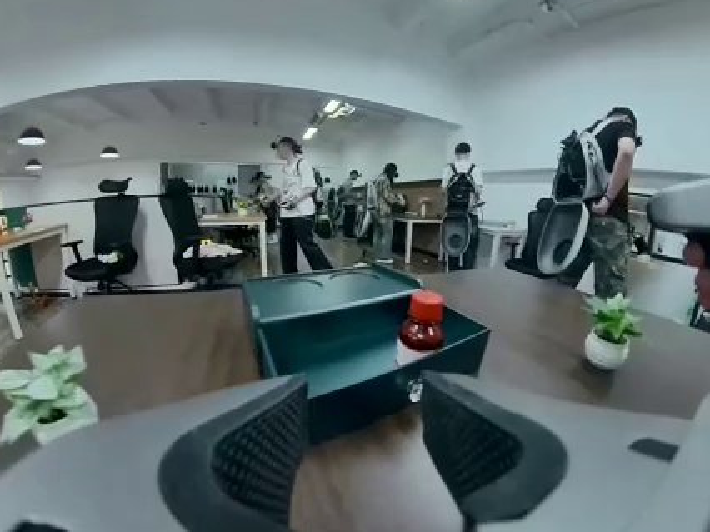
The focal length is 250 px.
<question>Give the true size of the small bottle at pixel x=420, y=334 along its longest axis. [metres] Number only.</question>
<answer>0.064</answer>
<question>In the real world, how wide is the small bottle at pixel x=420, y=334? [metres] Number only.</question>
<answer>0.041</answer>
